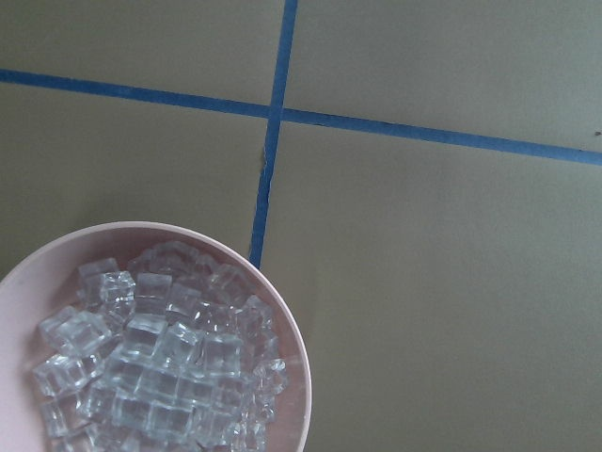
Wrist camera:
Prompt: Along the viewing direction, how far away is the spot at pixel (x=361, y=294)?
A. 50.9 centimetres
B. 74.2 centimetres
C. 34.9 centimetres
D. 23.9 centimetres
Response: C

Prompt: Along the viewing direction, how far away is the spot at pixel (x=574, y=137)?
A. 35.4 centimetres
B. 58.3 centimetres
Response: A

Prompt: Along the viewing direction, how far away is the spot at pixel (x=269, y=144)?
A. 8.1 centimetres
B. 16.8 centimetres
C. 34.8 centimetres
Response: C

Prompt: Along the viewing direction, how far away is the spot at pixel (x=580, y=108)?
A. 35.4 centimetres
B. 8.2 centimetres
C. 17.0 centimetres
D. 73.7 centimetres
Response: A

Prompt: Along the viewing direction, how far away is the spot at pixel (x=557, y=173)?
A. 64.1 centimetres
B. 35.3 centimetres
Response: B

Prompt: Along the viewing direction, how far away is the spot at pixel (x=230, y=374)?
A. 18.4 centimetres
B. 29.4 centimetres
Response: B

